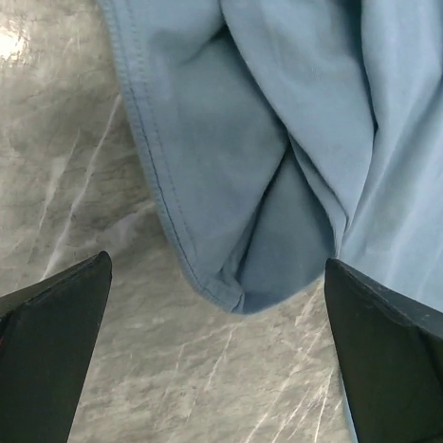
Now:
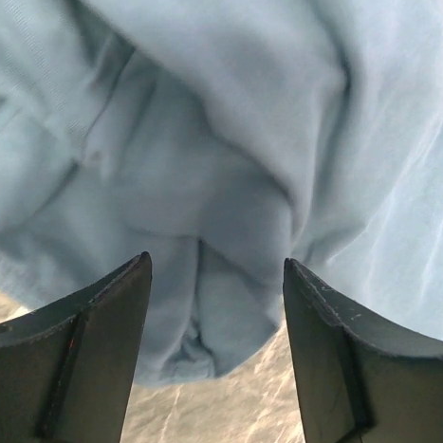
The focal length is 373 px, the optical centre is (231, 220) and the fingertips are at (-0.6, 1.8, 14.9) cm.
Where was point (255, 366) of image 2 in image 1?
[296, 318]
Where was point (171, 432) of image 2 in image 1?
[217, 377]
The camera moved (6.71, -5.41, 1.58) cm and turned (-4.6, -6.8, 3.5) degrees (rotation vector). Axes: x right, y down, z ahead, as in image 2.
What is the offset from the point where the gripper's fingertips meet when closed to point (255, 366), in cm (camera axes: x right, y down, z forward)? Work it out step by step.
Match in image 1: (296, 318)
Lens distortion: small
Without the rotation = (296, 318) rotated by (4.6, 6.8, -3.5) degrees = (346, 283)
Parallax in x = 346 - 255 = 91 px
Pixels from centre = 346 - 231 = 115 px
Depth = (focal length * move right - pixels from centre * move ahead) / parallax = (373 * 6.71 - 115 * 1.58) / 91 = (2502.83 - 181.7) / 91 = 2321.13 / 91 = 25.5 cm
Right of the camera = (x - centre x) * depth / focal length = (255 - 231) * 25.5 / 373 = 1.6 cm
Down from the camera = (y - centre y) * depth / focal length = (366 - 220) * 25.5 / 373 = 10.0 cm
Offset = (right, down, depth) - fingertips = (1.6, 10.0, 25.5) - (-0.6, 1.8, 14.9) = (2.2, 8.2, 10.6) cm
Between the fingers? no
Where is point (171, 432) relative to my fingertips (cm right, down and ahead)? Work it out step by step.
Match in image 1: (217, 377)
Lens distortion: small
Without the rotation = (217, 377) rotated by (4.6, 6.8, -3.5) degrees = (270, 343)
Parallax in x = 270 - 171 = 99 px
Pixels from centre = 270 - 231 = 39 px
Depth = (focal length * move right - pixels from centre * move ahead) / parallax = (373 * 6.71 - 39 * 1.58) / 99 = (2502.83 - 61.62) / 99 = 2441.21 / 99 = 24.7 cm
Right of the camera = (x - centre x) * depth / focal length = (171 - 231) * 24.7 / 373 = -4.0 cm
Down from the camera = (y - centre y) * depth / focal length = (432 - 220) * 24.7 / 373 = 14.0 cm
Offset = (right, down, depth) - fingertips = (-4.0, 14.0, 24.7) - (-0.6, 1.8, 14.9) = (-3.4, 12.2, 9.8) cm
Between the fingers? no
